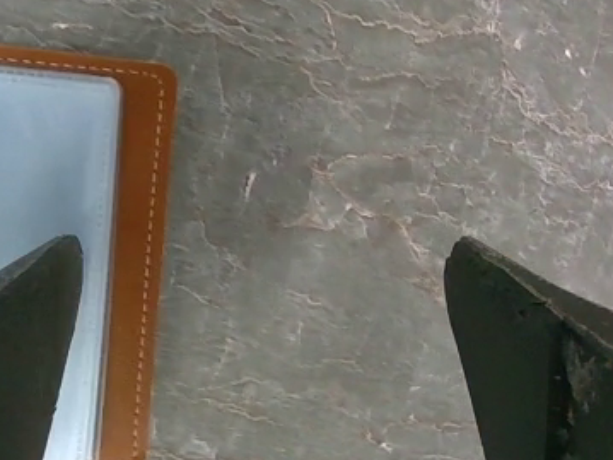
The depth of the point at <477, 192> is 9.2 inches.
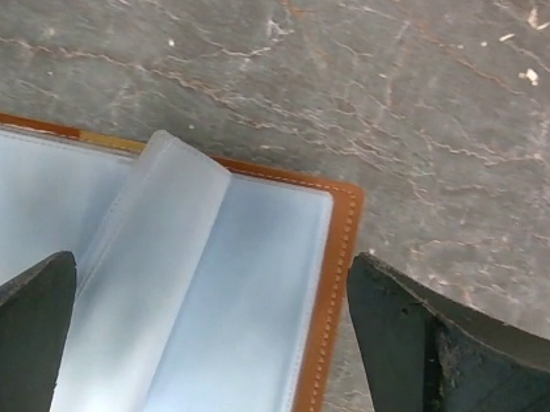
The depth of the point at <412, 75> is 8.6 inches.
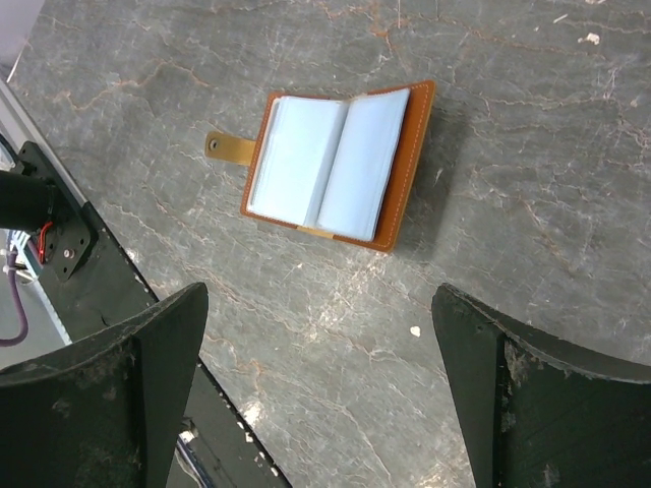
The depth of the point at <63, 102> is 19.0 inches.
